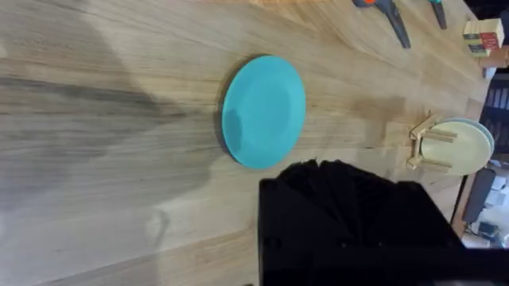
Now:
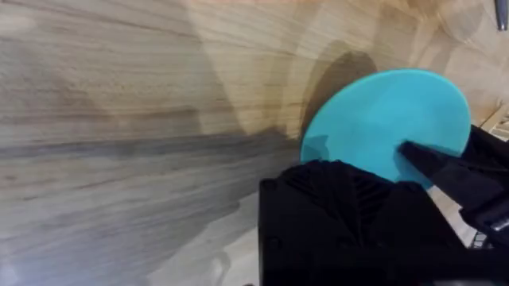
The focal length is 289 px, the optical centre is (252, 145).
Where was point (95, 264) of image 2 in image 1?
[48, 176]
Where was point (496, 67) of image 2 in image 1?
[413, 79]
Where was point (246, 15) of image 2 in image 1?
[160, 12]
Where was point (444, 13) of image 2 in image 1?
[340, 28]
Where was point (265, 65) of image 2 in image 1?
[178, 48]
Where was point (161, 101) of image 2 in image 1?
[98, 62]
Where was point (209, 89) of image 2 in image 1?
[135, 59]
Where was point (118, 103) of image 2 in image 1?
[67, 59]
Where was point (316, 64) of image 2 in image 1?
[225, 54]
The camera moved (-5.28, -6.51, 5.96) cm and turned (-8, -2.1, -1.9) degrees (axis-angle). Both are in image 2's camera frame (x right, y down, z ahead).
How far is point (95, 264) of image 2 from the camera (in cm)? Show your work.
Match in image 1: (48, 176)
Lens distortion: small
Without the rotation = (48, 176) rotated by (8, 2.1, 1.9) degrees = (64, 129)
Shift in y = 129 - 264 = -135 px
Pixels from centre = 129 - 145 = -16 px
Depth = (focal length * move down - pixels from centre * move ahead) / shift = (289 * (-6.51) - (-16) * 5.96) / (-135) = (-1881.39 - (-95.36)) / (-135) = -1786.03 / (-135) = 13.2 cm
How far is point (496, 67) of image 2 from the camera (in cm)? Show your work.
Match in image 1: (413, 79)
Lens distortion: small
Without the rotation = (413, 79) rotated by (8, 2.1, 1.9) degrees = (437, 39)
Shift in x = 437 - 496 = -59 px
Pixels from centre = 437 - 252 = 185 px
Depth = (focal length * move right - pixels from centre * move ahead) / shift = (289 * (-5.28) - 185 * 5.96) / (-59) = (-1525.92 - 1102.6) / (-59) = -2628.52 / (-59) = 44.6 cm
